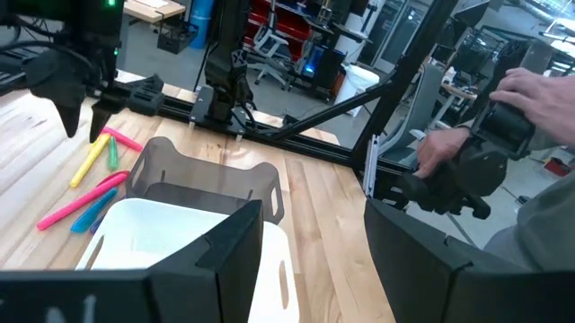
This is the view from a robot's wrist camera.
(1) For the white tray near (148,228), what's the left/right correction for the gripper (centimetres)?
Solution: Left 17.5 centimetres.
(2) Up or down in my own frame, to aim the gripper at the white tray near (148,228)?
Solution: Down.
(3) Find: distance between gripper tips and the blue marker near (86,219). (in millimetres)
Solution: Roughly 364 millimetres.
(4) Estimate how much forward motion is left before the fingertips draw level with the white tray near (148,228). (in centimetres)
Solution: Roughly 19.3 centimetres.
